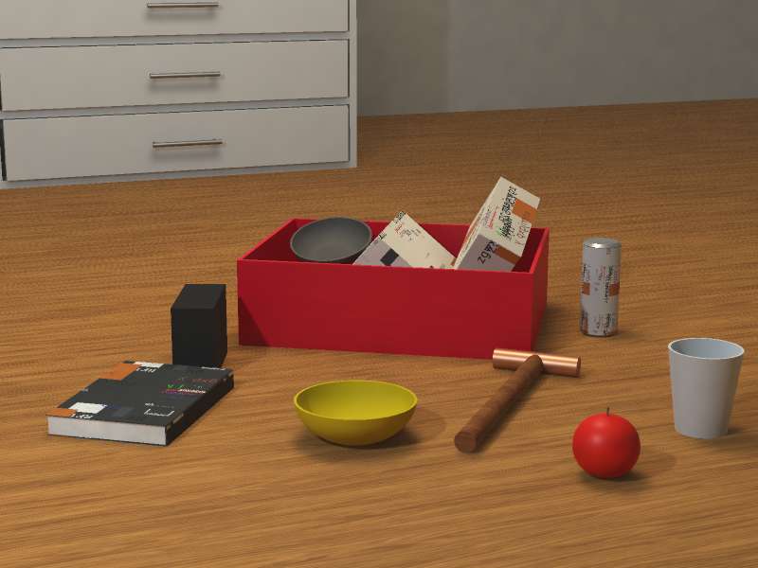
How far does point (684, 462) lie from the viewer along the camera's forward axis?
1.462m

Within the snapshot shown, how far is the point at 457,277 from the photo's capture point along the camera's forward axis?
5.922 feet

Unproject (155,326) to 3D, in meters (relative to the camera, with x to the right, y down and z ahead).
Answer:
(-0.322, 0.061, 1.979)

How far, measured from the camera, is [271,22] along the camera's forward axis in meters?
3.211

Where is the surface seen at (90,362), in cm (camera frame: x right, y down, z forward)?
(-38.0, 10.3, 180.9)

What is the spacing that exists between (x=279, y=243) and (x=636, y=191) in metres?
1.246

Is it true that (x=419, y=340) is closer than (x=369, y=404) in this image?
No

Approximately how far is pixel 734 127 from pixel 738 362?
2.773 m

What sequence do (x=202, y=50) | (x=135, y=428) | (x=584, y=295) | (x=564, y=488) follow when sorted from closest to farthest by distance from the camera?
(x=564, y=488) → (x=135, y=428) → (x=584, y=295) → (x=202, y=50)

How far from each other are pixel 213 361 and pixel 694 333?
69.2 cm

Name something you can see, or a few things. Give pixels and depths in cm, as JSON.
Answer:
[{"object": "cup", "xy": [703, 384], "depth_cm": 151.0}]

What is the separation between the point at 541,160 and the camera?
3501mm

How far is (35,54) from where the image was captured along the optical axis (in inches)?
119.33

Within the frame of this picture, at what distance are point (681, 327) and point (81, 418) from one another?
896 mm

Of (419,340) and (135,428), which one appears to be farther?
(419,340)

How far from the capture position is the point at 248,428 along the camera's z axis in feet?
5.126

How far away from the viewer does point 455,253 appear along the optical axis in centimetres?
210.2

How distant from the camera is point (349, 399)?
158.9 cm
